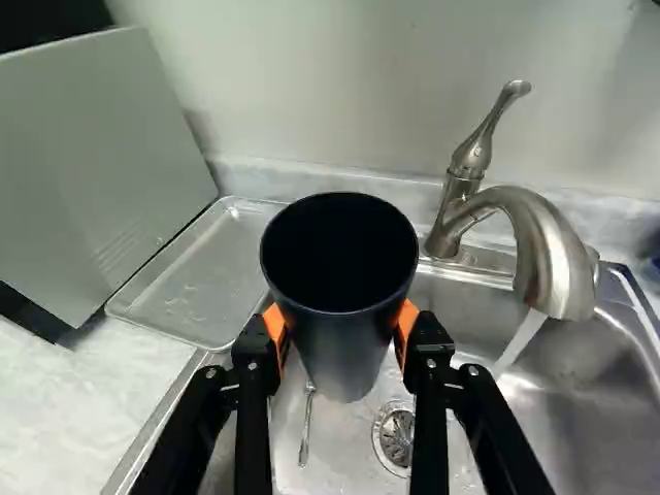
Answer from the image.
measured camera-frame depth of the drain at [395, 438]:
43.4 centimeters
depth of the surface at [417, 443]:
8.9 centimeters
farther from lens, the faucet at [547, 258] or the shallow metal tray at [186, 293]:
the shallow metal tray
